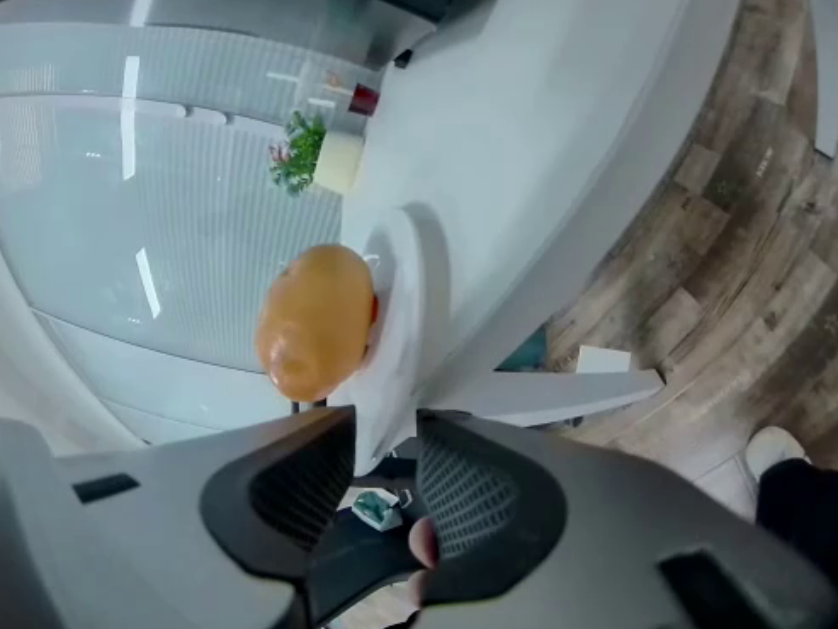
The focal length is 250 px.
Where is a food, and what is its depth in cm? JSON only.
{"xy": [318, 306], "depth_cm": 12.1}
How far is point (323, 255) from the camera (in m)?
0.137
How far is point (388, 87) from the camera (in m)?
0.368
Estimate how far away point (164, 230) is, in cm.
63.4
